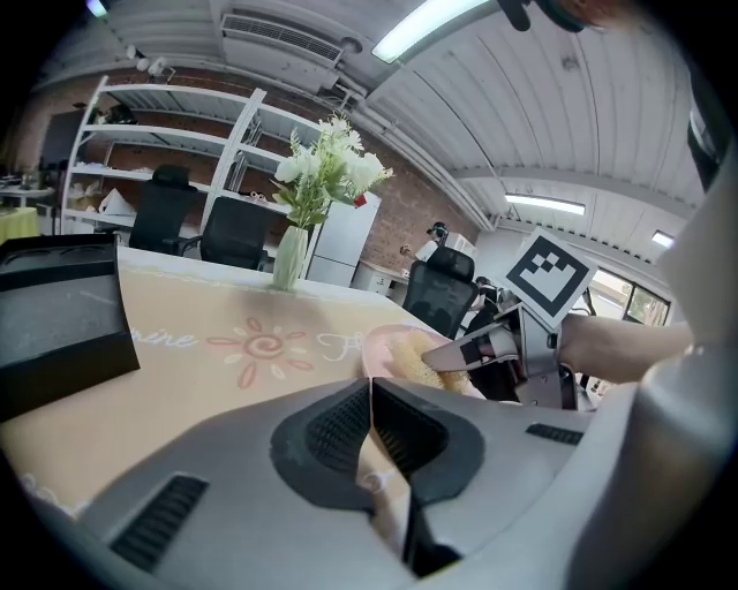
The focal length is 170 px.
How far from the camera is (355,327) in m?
0.301

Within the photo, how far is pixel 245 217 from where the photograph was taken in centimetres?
113.5

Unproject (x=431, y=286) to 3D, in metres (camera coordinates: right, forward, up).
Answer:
(0.441, 1.172, 0.053)

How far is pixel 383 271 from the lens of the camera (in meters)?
2.304

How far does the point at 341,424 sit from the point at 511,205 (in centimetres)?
426.8

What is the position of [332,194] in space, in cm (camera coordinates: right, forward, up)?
(-5.5, 24.6, 15.5)

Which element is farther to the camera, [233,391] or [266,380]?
[266,380]

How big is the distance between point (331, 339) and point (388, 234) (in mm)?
2714

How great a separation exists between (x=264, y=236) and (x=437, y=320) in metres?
1.454

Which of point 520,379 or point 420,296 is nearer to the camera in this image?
point 520,379

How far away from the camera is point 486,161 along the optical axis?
1.827m

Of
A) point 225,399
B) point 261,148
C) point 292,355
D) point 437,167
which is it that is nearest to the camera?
point 225,399

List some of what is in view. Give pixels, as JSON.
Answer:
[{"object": "ceiling strip light", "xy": [431, 29]}]

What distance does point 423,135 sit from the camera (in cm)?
200.8

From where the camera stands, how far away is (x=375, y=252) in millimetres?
2744

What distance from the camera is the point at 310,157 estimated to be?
0.693 feet

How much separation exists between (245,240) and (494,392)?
155.2 centimetres

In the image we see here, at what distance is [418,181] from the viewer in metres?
2.576
